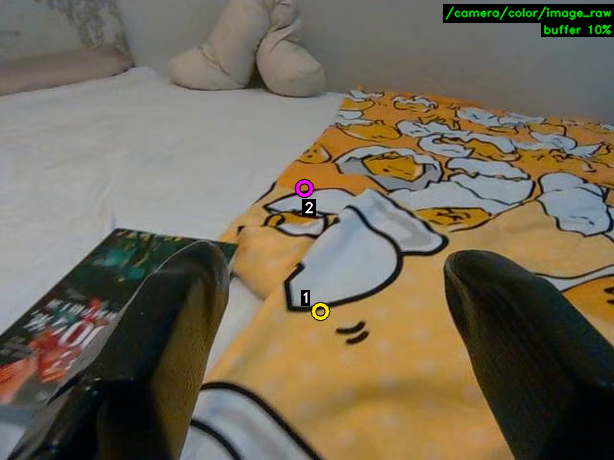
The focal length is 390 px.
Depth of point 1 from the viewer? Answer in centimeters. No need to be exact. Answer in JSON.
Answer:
{"result_cm": 29}
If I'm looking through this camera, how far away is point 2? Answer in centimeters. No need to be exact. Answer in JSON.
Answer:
{"result_cm": 54}
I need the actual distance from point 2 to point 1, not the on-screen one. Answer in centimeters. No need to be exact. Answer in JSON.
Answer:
{"result_cm": 28}
